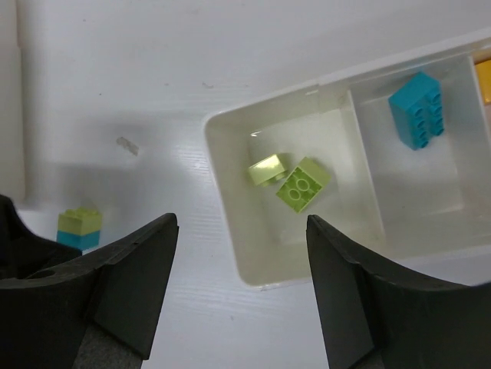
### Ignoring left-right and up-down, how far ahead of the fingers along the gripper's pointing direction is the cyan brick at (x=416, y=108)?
~4.2 in.

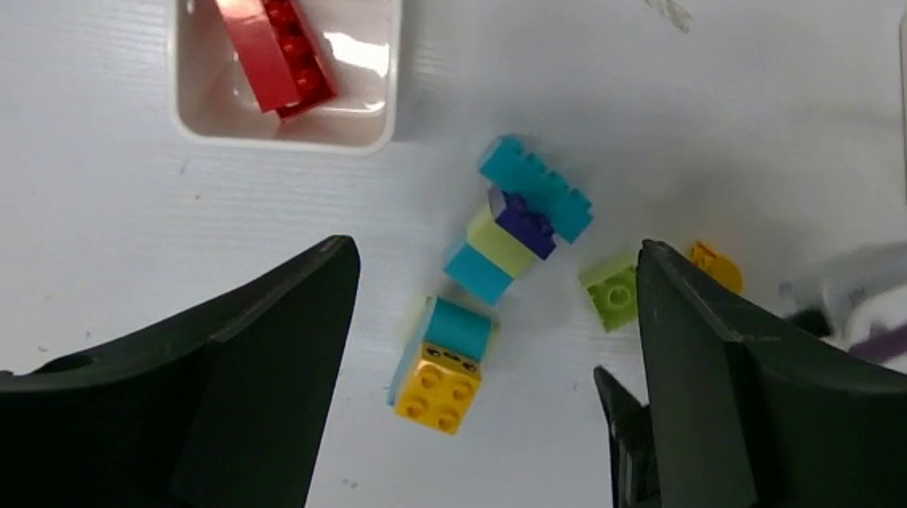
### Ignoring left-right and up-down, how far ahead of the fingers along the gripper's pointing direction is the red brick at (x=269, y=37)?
~5.6 in.

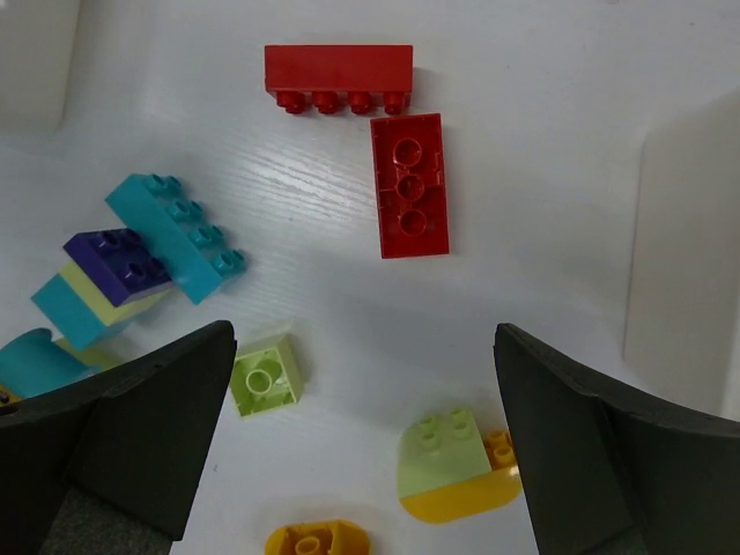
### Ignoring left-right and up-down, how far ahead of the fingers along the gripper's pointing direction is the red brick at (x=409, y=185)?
~3.3 in.

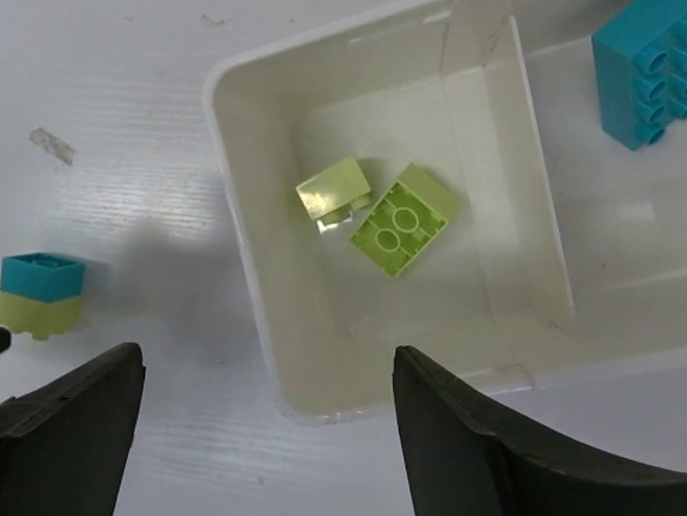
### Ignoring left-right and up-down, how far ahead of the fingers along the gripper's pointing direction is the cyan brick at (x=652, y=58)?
~4.3 in.

